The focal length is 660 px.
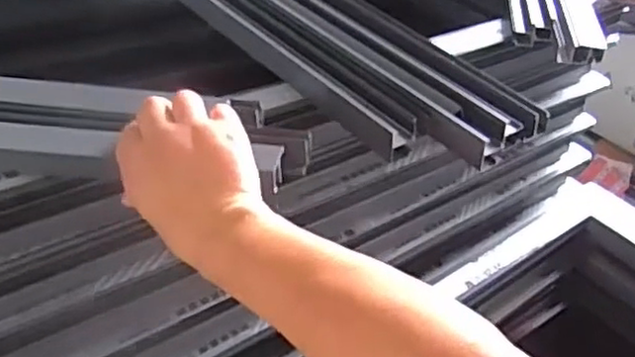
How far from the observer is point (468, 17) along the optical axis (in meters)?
1.168

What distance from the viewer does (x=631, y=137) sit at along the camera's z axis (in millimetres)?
2486

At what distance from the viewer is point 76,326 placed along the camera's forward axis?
0.724m

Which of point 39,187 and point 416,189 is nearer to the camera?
point 39,187

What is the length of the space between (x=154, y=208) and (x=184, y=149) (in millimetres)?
43

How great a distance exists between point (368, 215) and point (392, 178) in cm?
5.6

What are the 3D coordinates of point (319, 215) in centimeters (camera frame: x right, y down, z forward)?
(0.8, 4.4, 85.2)

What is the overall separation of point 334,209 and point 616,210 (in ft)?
1.735

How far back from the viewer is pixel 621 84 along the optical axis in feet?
7.863

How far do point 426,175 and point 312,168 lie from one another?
0.165m

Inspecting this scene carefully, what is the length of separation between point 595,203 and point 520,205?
0.455 feet

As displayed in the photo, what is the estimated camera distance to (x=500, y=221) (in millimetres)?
1066

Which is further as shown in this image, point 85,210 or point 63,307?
point 63,307

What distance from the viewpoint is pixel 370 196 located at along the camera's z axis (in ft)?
2.795

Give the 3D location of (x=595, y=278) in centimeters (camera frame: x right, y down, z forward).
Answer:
(46.5, 16.9, 105.6)

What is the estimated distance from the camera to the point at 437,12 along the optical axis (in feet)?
3.976

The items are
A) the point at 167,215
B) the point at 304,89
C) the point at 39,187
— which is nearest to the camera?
the point at 167,215

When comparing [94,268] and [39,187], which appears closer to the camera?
[39,187]

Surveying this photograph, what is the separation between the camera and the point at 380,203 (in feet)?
2.846

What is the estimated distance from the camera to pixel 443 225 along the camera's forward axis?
38.64 inches

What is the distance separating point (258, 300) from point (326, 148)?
1.420 ft

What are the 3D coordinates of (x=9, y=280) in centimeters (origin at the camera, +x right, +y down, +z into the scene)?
(-25.5, 8.3, 64.6)

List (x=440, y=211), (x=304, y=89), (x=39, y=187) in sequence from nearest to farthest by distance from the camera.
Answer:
1. (x=39, y=187)
2. (x=304, y=89)
3. (x=440, y=211)
